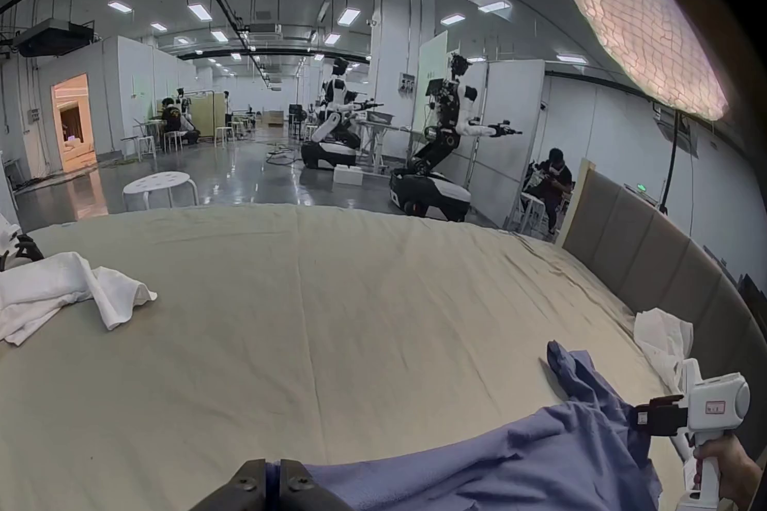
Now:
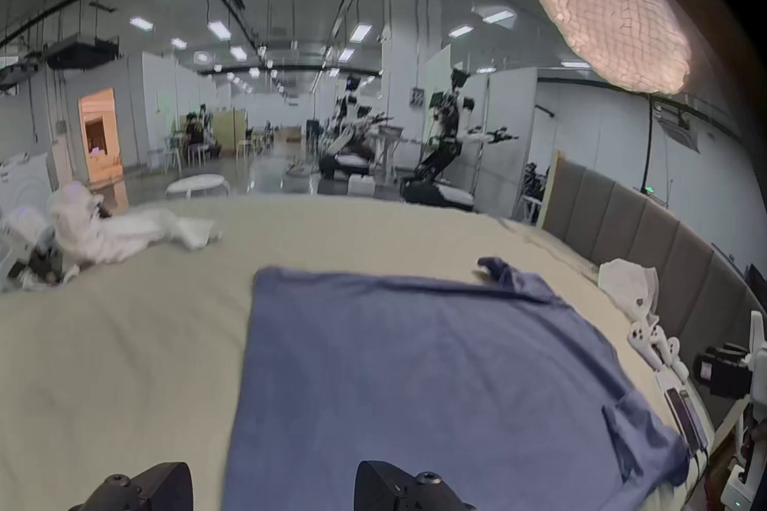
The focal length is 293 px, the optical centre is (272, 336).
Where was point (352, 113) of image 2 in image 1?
[339, 98]
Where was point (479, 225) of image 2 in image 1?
[505, 253]
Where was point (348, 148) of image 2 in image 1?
[333, 134]
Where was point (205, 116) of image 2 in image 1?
[183, 101]
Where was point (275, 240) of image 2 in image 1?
[216, 312]
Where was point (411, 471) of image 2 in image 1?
out of view
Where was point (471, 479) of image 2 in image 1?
out of view
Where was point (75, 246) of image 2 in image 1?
out of view
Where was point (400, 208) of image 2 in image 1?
[401, 229]
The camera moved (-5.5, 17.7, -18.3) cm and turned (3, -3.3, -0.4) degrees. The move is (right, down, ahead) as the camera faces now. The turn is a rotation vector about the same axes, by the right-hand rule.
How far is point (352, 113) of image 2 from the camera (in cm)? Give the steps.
Same point in image 1: (339, 98)
Lens distortion: too large to triangulate
Depth by eye ≈ 298.1 cm
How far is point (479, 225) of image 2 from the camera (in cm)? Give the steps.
Same point in image 1: (505, 253)
Lens distortion: too large to triangulate
Depth by eye ≈ 73.4 cm
